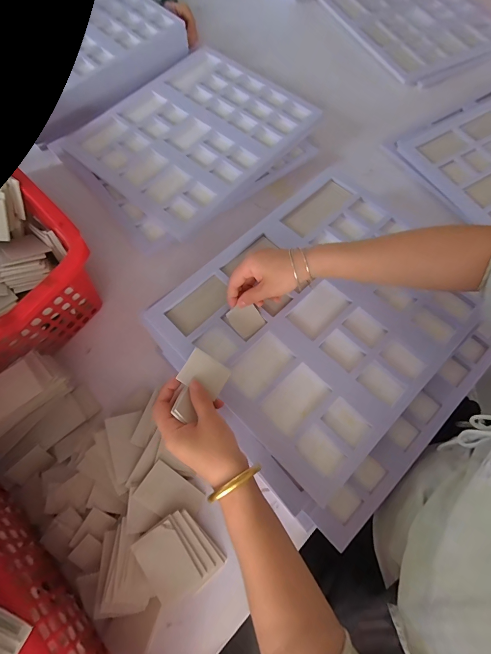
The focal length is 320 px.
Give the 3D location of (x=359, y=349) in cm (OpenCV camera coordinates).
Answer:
(16.0, 3.2, 44.5)

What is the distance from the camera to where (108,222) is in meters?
0.62

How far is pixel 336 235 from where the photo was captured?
521mm

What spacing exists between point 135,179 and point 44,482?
533mm

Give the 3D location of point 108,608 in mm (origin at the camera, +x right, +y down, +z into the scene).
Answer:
(-163, 335, 378)

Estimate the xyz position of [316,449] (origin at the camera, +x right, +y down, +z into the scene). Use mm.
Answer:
(89, 155, 399)

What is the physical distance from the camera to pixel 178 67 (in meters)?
0.73

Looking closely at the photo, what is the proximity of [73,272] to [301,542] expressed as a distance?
0.46 m

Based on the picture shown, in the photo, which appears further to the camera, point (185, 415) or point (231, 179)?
point (231, 179)

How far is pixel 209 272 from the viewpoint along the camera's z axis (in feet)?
1.64

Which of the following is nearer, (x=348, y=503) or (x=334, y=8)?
(x=348, y=503)

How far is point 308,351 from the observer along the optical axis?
0.44 meters

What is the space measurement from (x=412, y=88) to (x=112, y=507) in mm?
1076

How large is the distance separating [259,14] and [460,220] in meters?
0.92

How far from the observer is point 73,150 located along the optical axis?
25.07 inches

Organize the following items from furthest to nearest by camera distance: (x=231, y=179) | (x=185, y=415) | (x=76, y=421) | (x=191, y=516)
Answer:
(x=231, y=179)
(x=76, y=421)
(x=191, y=516)
(x=185, y=415)

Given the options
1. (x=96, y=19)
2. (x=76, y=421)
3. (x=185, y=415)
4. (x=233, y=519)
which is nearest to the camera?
(x=233, y=519)

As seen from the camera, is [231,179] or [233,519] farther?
[231,179]

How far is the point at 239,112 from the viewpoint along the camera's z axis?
678 millimetres

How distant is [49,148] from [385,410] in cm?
83.1

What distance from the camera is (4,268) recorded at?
42.8 centimetres

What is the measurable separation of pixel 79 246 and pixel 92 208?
0.920 ft

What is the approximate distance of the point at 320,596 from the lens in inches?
12.18
